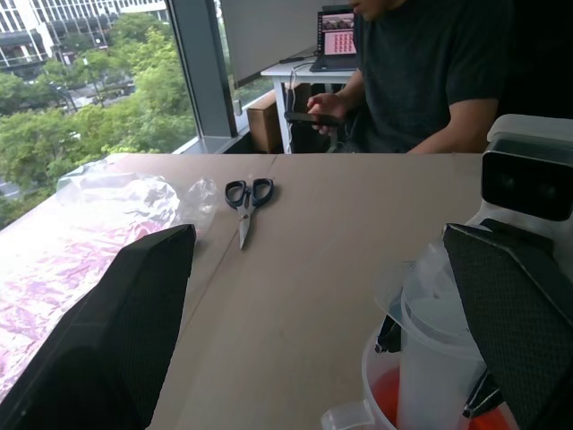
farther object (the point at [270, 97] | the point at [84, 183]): the point at [270, 97]
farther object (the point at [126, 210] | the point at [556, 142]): the point at [126, 210]
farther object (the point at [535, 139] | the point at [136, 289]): the point at [535, 139]
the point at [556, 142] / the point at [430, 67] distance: 72 cm
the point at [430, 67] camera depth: 78 cm
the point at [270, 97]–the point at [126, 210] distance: 94 cm
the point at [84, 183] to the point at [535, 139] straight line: 56 cm
